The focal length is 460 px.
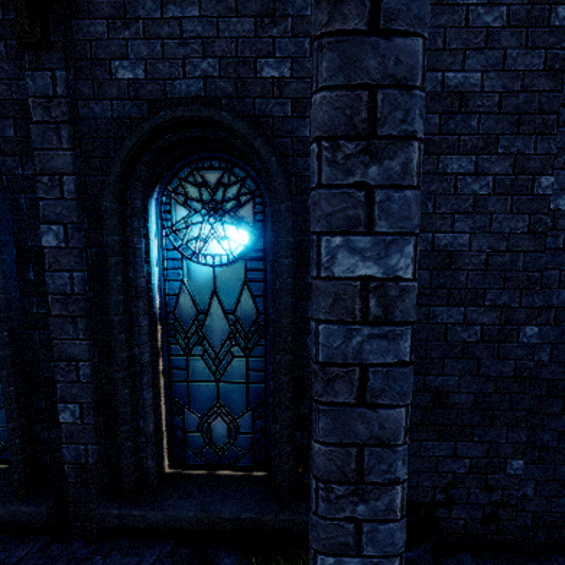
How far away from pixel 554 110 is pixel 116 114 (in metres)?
4.29

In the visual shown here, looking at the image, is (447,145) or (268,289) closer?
(447,145)

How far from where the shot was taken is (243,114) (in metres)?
4.87

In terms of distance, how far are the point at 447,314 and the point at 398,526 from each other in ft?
9.87

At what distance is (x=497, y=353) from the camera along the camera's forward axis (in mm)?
4735

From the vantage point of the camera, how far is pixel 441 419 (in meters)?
4.83

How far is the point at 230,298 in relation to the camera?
212 inches

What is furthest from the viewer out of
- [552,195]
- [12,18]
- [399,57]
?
[12,18]

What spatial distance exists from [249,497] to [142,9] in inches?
201

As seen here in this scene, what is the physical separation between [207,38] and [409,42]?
133 inches

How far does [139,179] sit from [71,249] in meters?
1.03

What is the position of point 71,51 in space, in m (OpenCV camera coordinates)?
(-2.05, -2.21, 5.00)

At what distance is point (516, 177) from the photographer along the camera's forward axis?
463 centimetres

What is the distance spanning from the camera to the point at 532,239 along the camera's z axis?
4.65m

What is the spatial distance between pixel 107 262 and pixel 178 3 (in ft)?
8.41

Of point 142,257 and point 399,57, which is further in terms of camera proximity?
point 142,257

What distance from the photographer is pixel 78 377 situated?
514cm

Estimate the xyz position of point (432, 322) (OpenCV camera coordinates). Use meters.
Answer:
(1.60, 0.45, 4.79)

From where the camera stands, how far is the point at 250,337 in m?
5.39

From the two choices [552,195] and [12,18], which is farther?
[12,18]

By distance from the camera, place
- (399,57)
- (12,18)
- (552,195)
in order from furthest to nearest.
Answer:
(12,18)
(552,195)
(399,57)

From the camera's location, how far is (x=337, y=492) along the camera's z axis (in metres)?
2.14

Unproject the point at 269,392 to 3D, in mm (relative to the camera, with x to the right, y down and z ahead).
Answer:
(-146, 1338, 5409)
